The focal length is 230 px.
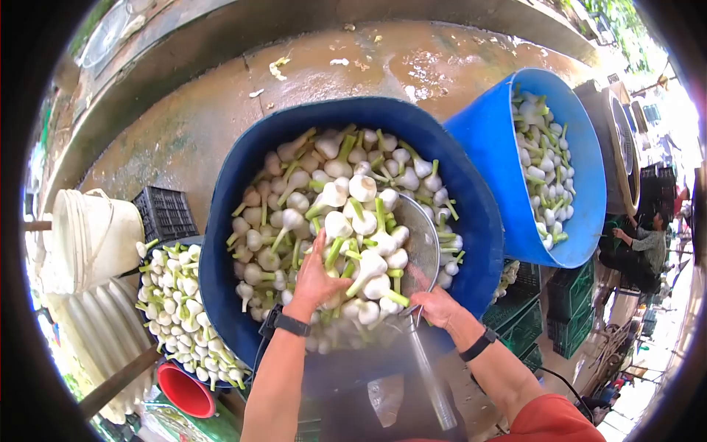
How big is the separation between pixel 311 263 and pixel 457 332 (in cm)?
28.7

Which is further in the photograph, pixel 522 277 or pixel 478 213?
pixel 522 277

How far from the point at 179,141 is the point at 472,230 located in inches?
52.13

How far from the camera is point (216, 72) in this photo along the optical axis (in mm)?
826

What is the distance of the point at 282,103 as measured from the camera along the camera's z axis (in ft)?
2.957

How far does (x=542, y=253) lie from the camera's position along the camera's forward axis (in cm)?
37.9

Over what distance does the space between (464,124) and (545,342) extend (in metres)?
2.116

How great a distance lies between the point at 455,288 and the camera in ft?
1.848

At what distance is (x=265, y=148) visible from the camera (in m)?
0.442

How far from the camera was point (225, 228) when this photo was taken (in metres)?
0.418

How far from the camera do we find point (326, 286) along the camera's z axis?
1.205 ft

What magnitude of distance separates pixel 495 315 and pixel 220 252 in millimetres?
1134

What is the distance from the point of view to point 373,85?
0.970 meters

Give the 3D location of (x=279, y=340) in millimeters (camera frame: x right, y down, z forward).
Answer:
(-128, 181, 282)

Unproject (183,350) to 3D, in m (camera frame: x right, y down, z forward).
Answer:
(-0.663, 0.479, 0.504)

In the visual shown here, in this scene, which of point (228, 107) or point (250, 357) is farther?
point (228, 107)

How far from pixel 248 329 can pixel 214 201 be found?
292mm

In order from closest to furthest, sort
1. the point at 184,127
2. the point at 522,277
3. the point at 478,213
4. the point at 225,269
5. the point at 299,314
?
1. the point at 299,314
2. the point at 225,269
3. the point at 478,213
4. the point at 184,127
5. the point at 522,277

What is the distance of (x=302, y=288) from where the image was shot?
35.3 cm

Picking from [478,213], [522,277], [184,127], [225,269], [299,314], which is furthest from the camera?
[522,277]

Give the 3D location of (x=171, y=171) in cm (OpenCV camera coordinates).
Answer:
(-99.5, -23.4, 81.2)

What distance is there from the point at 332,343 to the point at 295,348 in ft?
0.777

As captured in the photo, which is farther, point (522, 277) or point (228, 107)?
point (522, 277)
